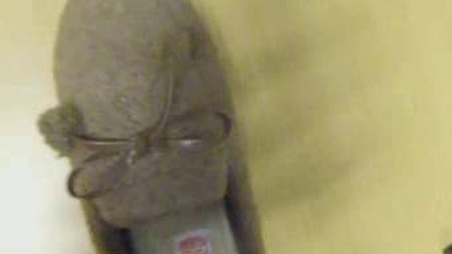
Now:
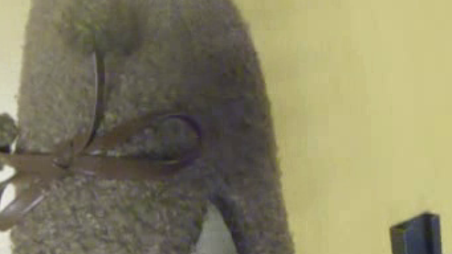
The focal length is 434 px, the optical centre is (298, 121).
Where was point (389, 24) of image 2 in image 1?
[418, 8]
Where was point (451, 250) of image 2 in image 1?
out of view
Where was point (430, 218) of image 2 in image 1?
out of view
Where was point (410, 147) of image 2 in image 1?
out of view
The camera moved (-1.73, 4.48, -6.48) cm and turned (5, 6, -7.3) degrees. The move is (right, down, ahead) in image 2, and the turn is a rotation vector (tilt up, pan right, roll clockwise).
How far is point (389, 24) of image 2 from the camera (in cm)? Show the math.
Match in image 1: (418, 8)
Lens distortion: too large to triangulate
Estimated depth ≈ 40.2 cm
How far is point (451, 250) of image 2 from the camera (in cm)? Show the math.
Match in image 1: out of view, so can't triangulate
Estimated depth ≈ 42.6 cm
